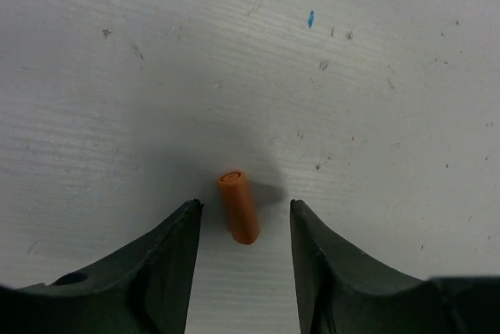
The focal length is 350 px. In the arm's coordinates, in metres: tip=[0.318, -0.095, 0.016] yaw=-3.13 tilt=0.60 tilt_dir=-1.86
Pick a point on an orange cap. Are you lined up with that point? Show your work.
Orange cap: pixel (239, 206)
Spot straight below the gripper: (249, 205)
Gap right in the picture ≈ -0.004 m
Gap up in the picture ≈ 0.000 m
Picture right, in the arm's axes = (cos(yaw), sin(yaw)) = (cos(-3.13), sin(-3.13)) = (-1.000, -0.012)
Picture up, in the arm's axes = (-sin(yaw), cos(yaw)) = (0.012, -1.000)
Move = gap right × picture right + gap up × picture up = -0.004 × (-1.000, -0.012) + 0.000 × (0.012, -1.000) = (0.004, 0.000) m
Target = tip + move = (0.318, -0.095) + (0.004, 0.000) = (0.322, -0.095) m
Length of the move = √(0.004² + 0.000²) = 0.004 m
Lined up (within 0.02 m)? 0.004 < 0.02, so yes
